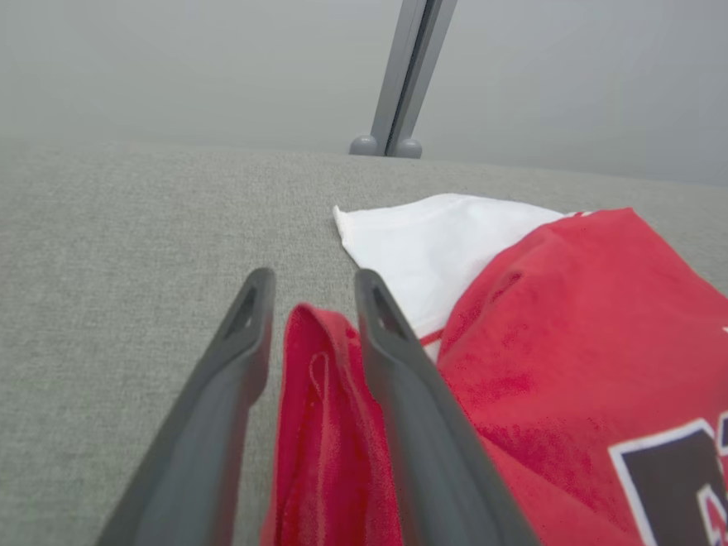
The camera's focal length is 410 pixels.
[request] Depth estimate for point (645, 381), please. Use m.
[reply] ~0.144 metres
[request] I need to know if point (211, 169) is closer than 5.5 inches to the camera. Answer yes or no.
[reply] no
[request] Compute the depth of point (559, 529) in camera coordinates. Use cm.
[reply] ~10.3 centimetres
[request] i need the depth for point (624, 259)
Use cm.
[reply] ~20.0 centimetres
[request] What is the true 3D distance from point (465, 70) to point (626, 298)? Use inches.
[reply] ~17.9 inches
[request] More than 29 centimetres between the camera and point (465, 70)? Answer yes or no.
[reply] yes
